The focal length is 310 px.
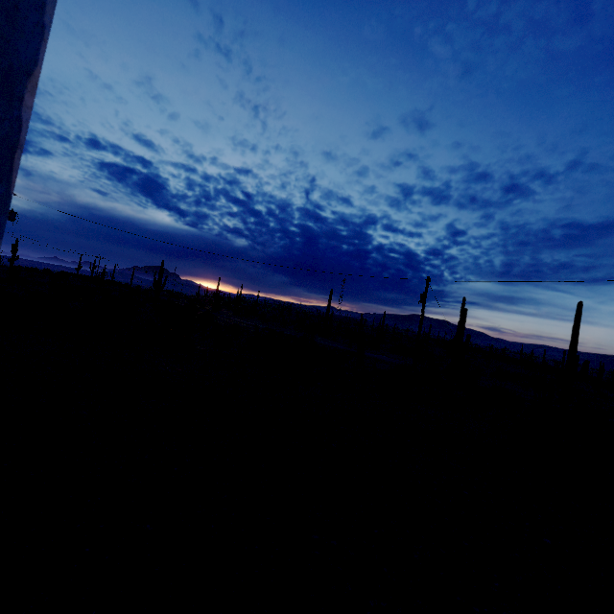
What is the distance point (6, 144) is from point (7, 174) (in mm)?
51

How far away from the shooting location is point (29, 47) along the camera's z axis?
567mm

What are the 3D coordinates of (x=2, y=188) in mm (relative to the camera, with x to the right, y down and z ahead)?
(-564, -219, 568)

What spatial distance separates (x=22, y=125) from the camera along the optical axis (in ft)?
1.92

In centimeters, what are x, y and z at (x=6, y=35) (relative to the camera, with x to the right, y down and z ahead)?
(-51, -46, 52)

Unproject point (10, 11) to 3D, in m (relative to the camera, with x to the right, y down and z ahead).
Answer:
(-0.50, -0.50, 0.52)

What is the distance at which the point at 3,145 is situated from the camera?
554 millimetres

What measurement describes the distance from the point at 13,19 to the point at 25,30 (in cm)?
3

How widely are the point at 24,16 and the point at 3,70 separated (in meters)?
0.11

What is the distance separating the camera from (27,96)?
0.58 metres

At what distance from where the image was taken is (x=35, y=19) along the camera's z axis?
570 millimetres

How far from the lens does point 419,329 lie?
23453 mm

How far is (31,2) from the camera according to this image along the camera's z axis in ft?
1.82

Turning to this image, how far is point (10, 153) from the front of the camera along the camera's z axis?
570mm

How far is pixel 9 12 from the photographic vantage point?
1.70 ft
